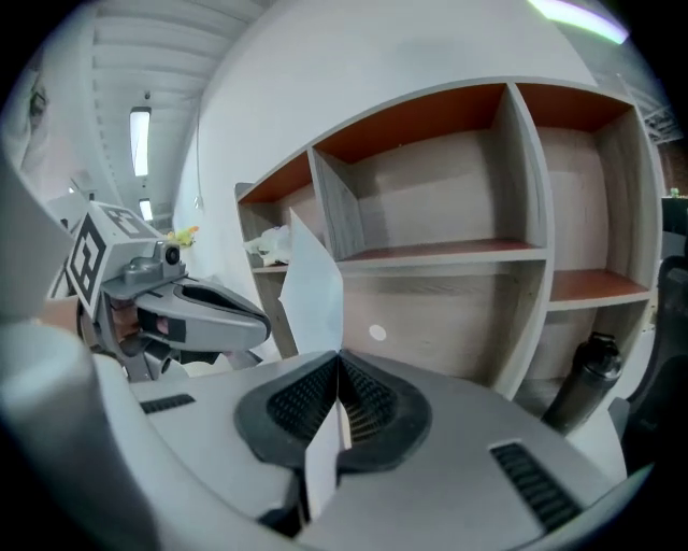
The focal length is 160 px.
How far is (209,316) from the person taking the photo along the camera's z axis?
9.4cm

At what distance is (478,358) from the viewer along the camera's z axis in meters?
0.287

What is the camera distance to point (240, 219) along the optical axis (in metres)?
0.424

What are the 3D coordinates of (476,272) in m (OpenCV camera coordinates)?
(0.251, 0.001, 0.253)

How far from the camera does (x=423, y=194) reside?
0.281 metres

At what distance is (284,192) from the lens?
441 millimetres

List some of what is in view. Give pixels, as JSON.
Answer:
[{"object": "dark bottle", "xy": [581, 387]}, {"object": "sheet", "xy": [315, 297]}]

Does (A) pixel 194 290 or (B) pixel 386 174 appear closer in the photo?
(A) pixel 194 290

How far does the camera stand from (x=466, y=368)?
1.014ft

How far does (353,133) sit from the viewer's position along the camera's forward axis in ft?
0.712

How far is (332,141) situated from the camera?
0.230 meters

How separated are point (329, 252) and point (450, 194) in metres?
0.252

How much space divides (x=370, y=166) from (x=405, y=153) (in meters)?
0.081

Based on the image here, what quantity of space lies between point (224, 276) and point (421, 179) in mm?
1304

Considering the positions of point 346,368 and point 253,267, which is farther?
point 253,267

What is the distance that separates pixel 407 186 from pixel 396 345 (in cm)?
39.0

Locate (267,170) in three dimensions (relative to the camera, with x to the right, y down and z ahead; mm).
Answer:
(-275, -372, 509)
